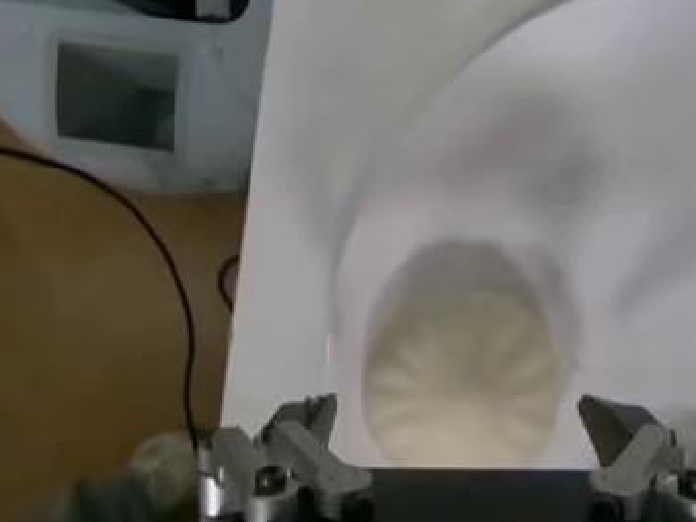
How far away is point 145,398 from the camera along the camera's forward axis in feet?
3.82

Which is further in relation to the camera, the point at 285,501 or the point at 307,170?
the point at 307,170

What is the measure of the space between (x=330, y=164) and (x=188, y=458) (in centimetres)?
92.9

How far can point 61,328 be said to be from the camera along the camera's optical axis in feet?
3.92

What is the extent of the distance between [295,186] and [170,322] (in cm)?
91.0

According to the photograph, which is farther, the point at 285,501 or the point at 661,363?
the point at 661,363

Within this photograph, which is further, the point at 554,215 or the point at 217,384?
the point at 217,384

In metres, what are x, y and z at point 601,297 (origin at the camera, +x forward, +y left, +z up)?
(0.260, -0.108, -0.015)

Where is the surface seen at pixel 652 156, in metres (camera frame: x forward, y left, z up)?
(0.251, -0.126, 0.043)

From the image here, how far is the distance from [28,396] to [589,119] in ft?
3.96

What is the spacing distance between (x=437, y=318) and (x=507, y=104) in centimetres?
9.2

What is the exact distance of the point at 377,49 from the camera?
0.933ft

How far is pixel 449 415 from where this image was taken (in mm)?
219

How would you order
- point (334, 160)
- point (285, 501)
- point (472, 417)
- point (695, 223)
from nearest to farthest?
point (285, 501), point (472, 417), point (695, 223), point (334, 160)

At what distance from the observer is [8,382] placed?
4.007ft

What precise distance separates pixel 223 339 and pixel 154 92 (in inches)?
17.11

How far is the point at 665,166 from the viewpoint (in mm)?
250

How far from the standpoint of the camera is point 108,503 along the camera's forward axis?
1012 millimetres

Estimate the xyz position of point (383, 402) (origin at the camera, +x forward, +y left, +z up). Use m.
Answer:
(0.233, -0.013, -0.051)

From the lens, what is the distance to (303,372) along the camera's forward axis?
0.29 m

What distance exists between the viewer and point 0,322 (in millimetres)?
1219

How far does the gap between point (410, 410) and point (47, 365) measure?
3.700 ft

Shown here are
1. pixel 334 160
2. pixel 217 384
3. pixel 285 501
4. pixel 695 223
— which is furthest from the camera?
pixel 217 384
